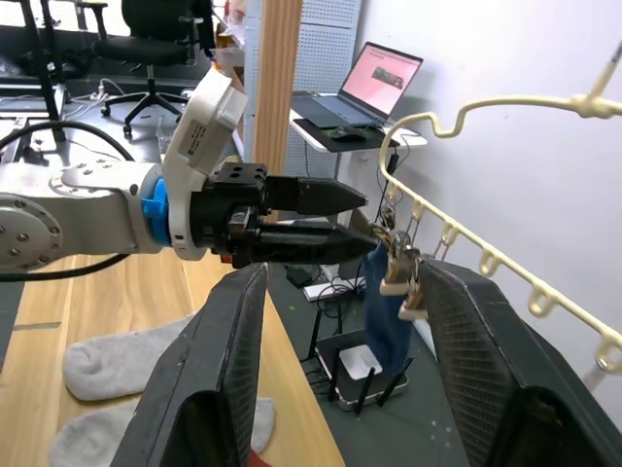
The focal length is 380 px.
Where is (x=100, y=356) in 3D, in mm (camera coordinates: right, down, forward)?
(-220, 130, 389)

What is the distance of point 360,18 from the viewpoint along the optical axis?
1640mm

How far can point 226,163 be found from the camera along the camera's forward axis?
0.259 metres

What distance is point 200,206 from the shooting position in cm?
22.9

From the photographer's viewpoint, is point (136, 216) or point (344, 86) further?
point (344, 86)

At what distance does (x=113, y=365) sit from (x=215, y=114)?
0.315 meters

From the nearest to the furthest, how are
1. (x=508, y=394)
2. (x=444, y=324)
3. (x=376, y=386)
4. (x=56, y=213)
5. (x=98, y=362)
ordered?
(x=508, y=394)
(x=444, y=324)
(x=56, y=213)
(x=98, y=362)
(x=376, y=386)

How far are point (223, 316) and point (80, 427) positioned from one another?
35.3cm

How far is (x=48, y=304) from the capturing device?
1.454 ft

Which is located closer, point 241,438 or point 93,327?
point 241,438

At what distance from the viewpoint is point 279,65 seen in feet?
1.649

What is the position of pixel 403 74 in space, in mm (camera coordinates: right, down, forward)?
(306, -521, 1254)

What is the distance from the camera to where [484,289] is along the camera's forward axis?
7.7 centimetres

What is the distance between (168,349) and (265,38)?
49.1cm

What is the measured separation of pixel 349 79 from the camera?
1.457 metres

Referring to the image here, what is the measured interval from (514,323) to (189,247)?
206 mm

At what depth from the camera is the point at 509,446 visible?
6.4 centimetres

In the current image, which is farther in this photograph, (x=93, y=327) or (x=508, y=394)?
(x=93, y=327)

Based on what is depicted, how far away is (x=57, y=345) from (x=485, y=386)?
1.517 ft

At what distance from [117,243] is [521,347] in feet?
0.795

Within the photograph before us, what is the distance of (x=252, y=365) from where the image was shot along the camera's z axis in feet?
0.260

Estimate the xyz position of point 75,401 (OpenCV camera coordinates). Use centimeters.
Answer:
(-22.6, 16.2, 35.5)

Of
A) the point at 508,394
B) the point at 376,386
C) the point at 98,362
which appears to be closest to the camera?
the point at 508,394
